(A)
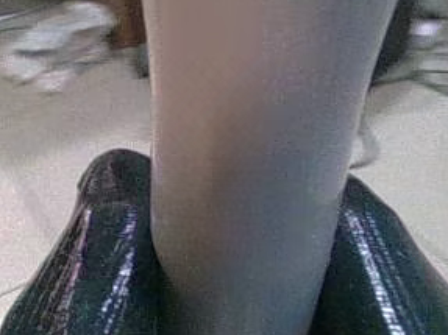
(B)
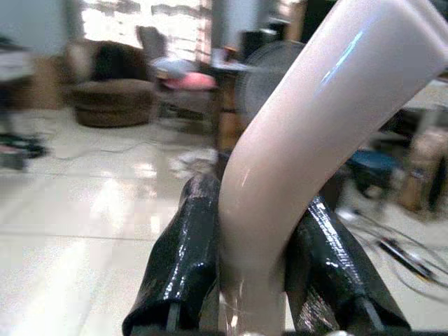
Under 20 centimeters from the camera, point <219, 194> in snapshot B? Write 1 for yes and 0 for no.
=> 1
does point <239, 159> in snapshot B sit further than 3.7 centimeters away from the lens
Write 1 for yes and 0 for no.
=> 1
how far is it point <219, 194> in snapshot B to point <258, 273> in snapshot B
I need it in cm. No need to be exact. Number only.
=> 2
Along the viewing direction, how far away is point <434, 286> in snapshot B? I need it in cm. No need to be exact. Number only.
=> 106
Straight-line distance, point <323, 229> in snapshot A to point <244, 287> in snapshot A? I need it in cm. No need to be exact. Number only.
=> 1
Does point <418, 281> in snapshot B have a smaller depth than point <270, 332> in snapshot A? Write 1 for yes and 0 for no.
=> 0
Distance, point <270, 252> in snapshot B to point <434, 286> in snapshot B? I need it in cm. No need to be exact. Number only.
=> 134
